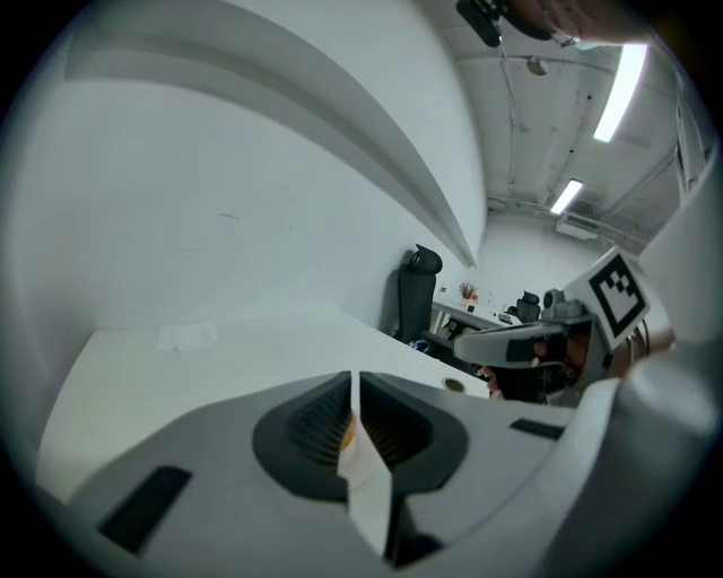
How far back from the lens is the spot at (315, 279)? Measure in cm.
57.8
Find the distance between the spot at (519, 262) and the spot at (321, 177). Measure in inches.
190.2
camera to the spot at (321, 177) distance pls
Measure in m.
0.469
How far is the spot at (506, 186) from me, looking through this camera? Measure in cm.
242.5
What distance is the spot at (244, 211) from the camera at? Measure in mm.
349
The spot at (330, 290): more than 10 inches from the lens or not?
Yes
